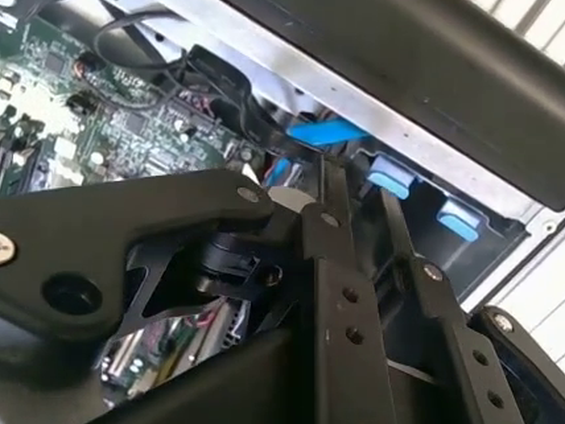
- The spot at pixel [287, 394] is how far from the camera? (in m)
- 0.078 m.
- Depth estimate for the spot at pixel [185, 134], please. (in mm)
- 349 mm.
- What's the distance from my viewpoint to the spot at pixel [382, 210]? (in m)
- 0.163 m.
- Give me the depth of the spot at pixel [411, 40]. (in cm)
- 15.6 cm.
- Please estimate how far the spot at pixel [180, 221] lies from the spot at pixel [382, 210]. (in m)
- 0.083 m.
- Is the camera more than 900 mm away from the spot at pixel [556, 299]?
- No.
